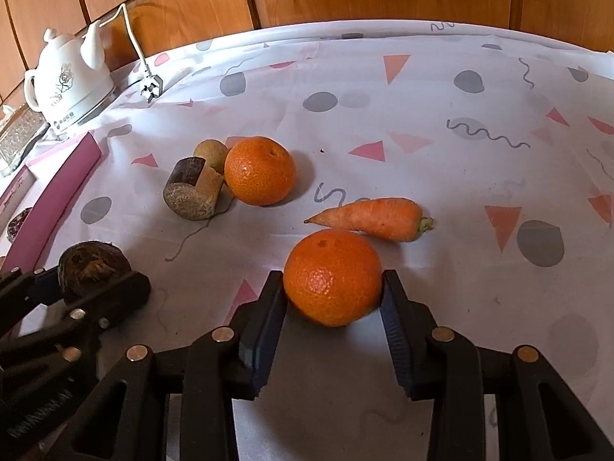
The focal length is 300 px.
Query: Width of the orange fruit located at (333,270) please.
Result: 3.6 cm.
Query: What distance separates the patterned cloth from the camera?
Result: 15.8 cm.
